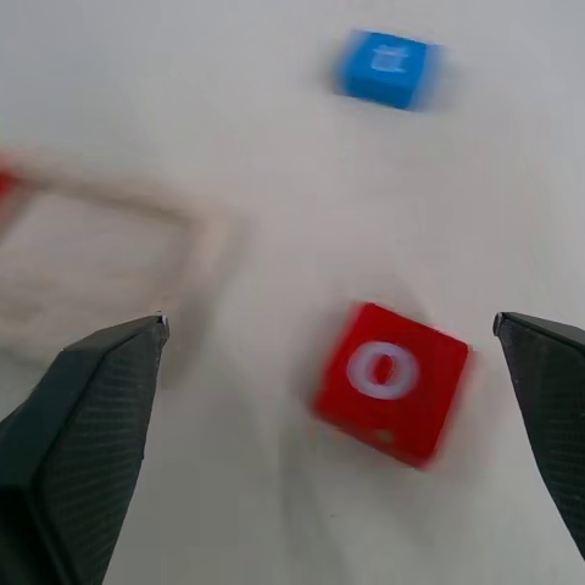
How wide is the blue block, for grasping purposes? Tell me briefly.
About 3.0 cm across.

